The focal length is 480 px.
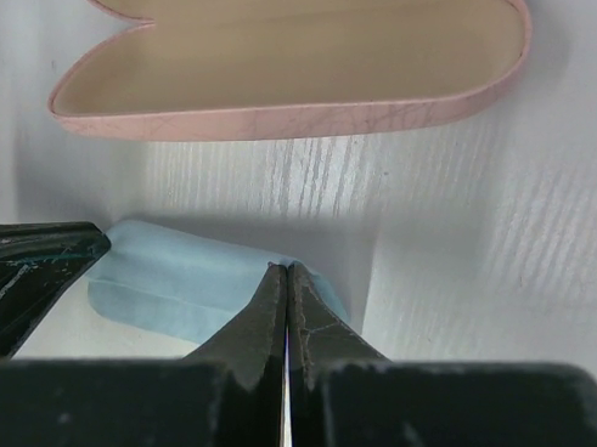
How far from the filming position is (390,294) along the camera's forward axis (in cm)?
18.3

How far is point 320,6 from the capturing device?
0.17 metres

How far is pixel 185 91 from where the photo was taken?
0.17 metres

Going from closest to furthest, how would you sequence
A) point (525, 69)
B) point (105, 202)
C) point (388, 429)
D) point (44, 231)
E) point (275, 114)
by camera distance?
point (388, 429) → point (275, 114) → point (525, 69) → point (44, 231) → point (105, 202)

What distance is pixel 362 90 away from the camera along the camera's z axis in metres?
0.16

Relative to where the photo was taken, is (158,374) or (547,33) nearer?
(158,374)

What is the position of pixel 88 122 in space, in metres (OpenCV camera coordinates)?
(-0.069, -0.034, 0.155)

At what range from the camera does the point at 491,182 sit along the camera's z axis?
0.533 feet

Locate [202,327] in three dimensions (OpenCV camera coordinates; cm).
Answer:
(-4.4, 4.7, 21.7)

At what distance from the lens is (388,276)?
0.597 ft

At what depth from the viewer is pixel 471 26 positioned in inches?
5.97

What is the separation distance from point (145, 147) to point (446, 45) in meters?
0.13

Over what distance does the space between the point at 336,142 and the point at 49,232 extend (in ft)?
0.43

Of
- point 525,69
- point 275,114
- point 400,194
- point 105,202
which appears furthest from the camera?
point 105,202

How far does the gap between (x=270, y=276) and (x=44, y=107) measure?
0.547ft

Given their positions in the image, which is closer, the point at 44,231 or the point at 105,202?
the point at 44,231

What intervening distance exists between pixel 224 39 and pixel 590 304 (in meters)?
0.16

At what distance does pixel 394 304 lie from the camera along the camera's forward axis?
18.3 centimetres

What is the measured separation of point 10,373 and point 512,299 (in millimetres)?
165

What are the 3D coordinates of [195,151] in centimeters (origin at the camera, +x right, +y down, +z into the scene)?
(-4.4, -3.1, 20.2)

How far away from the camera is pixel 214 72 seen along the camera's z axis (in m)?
0.18

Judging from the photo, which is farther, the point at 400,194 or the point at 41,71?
the point at 41,71

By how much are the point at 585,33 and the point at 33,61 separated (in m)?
0.23
